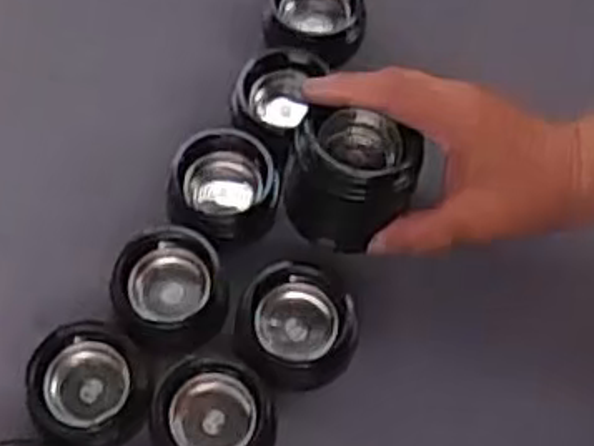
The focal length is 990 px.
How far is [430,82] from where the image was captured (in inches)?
20.43

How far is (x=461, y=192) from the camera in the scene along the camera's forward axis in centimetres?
50.9

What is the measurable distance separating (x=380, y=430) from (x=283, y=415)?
0.056m

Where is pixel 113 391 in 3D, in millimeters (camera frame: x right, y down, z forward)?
(-102, 94, 553)

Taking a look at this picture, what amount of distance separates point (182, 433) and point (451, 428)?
0.511 feet

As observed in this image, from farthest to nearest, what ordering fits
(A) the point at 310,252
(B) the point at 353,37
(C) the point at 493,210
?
(B) the point at 353,37 > (A) the point at 310,252 > (C) the point at 493,210

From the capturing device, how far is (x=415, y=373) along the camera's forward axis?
0.575 metres

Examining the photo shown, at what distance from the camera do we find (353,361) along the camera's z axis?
57.0cm

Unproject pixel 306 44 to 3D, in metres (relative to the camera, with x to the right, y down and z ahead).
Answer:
(0.007, -0.118, 0.650)

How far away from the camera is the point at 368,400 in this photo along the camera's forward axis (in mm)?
572

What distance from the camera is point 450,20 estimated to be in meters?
0.779

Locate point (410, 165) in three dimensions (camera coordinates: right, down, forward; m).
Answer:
(0.059, -0.030, 0.517)

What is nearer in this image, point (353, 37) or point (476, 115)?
point (476, 115)

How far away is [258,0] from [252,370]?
32.7 centimetres

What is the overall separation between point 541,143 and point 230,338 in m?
0.199

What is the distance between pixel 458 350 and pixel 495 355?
21mm

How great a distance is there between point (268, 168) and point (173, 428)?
0.170 meters

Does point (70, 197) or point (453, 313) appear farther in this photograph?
point (70, 197)

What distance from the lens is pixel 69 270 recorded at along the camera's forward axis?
2.727 ft

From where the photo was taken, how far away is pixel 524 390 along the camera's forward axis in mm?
578

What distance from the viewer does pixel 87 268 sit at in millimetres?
833

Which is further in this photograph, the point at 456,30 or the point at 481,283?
the point at 456,30

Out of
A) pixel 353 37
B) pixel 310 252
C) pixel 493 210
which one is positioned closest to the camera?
pixel 493 210
